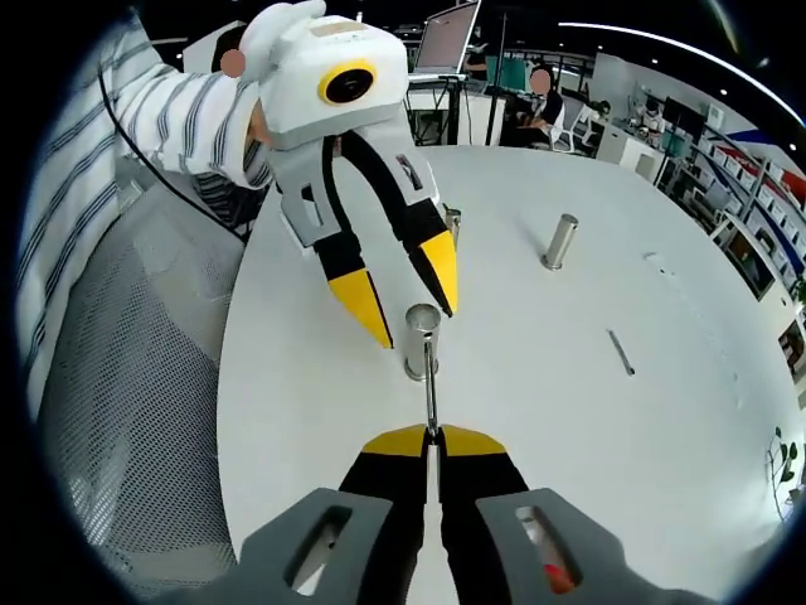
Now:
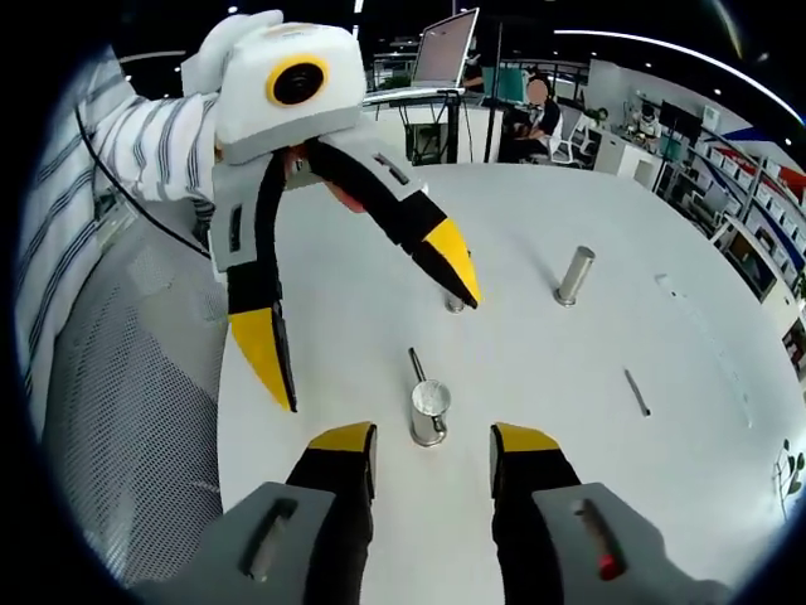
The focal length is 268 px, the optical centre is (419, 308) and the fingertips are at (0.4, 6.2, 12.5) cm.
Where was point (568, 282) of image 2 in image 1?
[554, 248]
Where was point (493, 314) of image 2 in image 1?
[483, 279]
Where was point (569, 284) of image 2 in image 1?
[555, 249]
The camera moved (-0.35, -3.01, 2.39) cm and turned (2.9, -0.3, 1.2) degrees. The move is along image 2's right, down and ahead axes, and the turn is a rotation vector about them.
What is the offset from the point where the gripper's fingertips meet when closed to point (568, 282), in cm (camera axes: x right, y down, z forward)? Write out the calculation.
Match in image 1: (554, 248)
Lens distortion: too large to triangulate
Estimated depth ≈ 24.0 cm
Right of the camera ≈ 15.0 cm
Down from the camera ≈ -2.6 cm
From the fingertips = (right, down, depth) − fingertips = (15.0, -2.6, 24.0) − (0.4, 6.2, 12.5) = (14.6, -8.8, 11.5) cm
Between the fingers? no
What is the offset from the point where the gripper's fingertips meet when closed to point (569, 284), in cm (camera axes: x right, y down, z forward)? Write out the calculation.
Match in image 1: (555, 249)
Lens distortion: too large to triangulate
Estimated depth ≈ 23.9 cm
Right of the camera ≈ 15.1 cm
Down from the camera ≈ -2.5 cm
From the fingertips = (right, down, depth) − fingertips = (15.1, -2.5, 23.9) − (0.4, 6.2, 12.5) = (14.7, -8.7, 11.4) cm
Between the fingers? no
